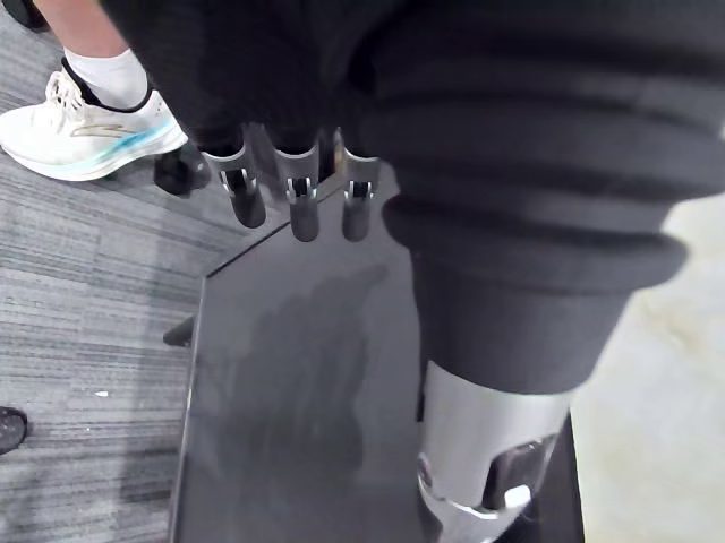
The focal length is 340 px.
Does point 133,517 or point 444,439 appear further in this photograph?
point 133,517

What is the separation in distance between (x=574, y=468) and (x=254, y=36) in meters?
0.13

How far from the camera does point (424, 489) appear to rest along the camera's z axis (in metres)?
0.09

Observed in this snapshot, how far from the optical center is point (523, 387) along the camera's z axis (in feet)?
0.20

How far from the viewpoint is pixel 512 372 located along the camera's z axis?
60 millimetres

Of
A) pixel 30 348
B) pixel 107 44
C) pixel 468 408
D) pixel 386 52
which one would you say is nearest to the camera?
pixel 386 52

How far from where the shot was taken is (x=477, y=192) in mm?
53

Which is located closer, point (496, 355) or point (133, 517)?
point (496, 355)

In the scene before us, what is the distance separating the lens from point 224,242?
72.3 centimetres

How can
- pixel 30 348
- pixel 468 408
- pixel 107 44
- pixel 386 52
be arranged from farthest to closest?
pixel 30 348, pixel 107 44, pixel 468 408, pixel 386 52

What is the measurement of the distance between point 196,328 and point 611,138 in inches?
16.52

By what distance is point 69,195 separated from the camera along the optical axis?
0.56 metres

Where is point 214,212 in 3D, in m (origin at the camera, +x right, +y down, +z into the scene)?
(-0.330, -0.149, 0.722)

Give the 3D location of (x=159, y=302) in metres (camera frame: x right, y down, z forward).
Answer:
(-0.382, 0.036, 0.618)

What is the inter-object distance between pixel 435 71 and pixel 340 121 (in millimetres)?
20

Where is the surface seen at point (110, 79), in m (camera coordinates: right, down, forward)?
(-0.340, -0.265, 0.445)

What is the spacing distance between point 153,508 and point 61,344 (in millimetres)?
298

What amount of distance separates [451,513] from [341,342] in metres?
0.12

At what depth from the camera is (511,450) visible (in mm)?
73

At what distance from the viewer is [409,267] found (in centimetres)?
17.3

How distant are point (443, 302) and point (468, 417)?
0.02 m

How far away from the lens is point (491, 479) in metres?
0.08

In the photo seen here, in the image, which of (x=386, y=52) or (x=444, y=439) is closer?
(x=386, y=52)
